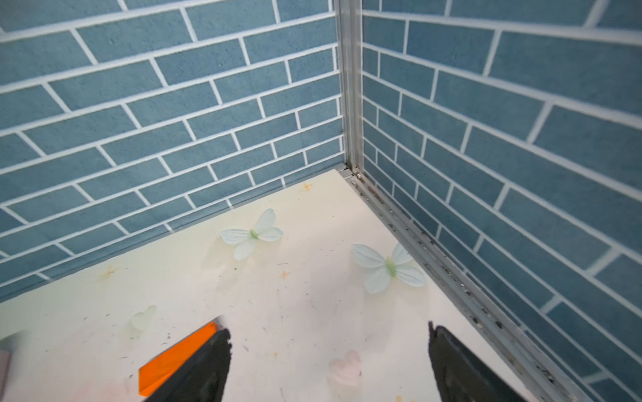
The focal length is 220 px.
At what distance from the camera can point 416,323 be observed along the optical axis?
27.8 centimetres

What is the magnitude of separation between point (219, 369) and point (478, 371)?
0.088 meters

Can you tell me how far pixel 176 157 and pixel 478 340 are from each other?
1.657 feet

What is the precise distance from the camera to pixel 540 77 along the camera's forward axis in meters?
0.185

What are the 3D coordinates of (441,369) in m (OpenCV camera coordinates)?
(0.044, 0.055, 0.083)

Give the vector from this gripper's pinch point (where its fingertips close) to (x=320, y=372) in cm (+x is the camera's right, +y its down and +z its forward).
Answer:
(-0.5, 12.1, 15.9)

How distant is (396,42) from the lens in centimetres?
31.6

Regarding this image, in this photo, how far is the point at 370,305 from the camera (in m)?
0.299

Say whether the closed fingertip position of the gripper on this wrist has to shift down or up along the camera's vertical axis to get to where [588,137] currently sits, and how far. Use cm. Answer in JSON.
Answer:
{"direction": "up", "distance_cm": 10.1}

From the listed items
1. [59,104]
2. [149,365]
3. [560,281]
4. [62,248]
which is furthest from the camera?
[62,248]

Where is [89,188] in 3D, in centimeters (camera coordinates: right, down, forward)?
(-38.3, -3.0, 36.6)

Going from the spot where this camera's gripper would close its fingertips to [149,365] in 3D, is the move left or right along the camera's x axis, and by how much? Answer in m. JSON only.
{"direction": "left", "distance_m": 0.212}

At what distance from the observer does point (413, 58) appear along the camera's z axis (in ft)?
0.976

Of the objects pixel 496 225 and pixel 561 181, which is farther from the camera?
pixel 496 225

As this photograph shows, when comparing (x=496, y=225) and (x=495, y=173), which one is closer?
(x=495, y=173)

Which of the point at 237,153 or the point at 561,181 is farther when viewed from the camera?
the point at 237,153

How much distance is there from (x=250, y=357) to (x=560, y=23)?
1.340 ft

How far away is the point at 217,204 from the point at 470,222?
1.501 feet

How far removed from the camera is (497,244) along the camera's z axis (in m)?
0.281

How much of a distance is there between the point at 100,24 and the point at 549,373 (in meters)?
0.655

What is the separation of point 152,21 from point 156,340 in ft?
1.274

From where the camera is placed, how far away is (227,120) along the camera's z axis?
39.2cm

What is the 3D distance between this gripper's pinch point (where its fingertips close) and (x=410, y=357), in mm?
214

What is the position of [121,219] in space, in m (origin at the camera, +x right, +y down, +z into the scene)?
(-0.376, 0.019, 0.418)

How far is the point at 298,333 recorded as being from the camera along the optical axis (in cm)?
28.5

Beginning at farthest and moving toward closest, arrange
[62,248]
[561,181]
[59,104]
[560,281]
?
[62,248] > [59,104] > [560,281] > [561,181]

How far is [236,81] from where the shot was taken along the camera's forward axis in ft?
1.197
